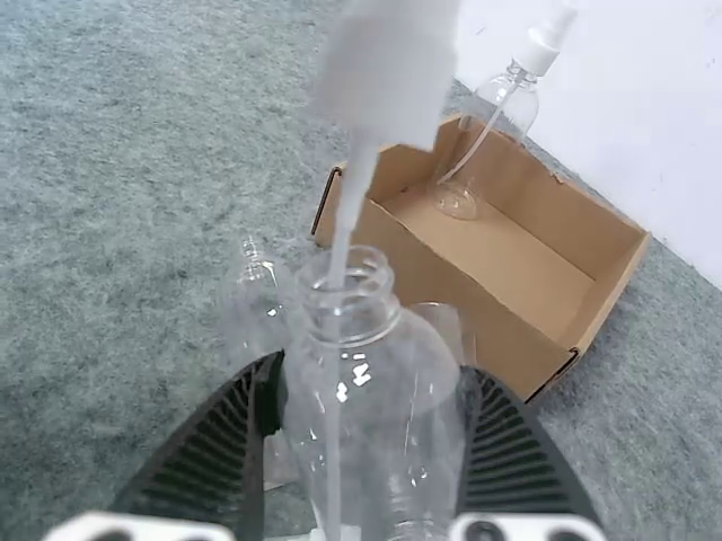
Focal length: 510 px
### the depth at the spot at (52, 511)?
7 in.

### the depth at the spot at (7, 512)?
6 in.

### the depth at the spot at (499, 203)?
15 in.

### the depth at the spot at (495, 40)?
19 in.

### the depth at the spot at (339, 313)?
4 in.

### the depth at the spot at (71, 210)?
10 in.

